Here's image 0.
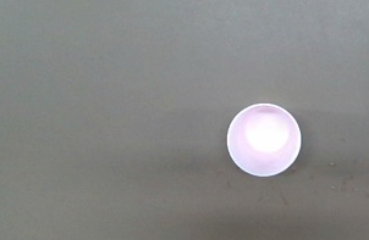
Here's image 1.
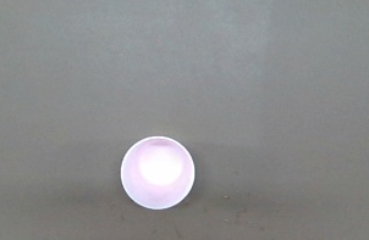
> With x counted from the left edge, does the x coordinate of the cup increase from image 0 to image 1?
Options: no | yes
no
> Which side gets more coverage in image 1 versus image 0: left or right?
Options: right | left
right
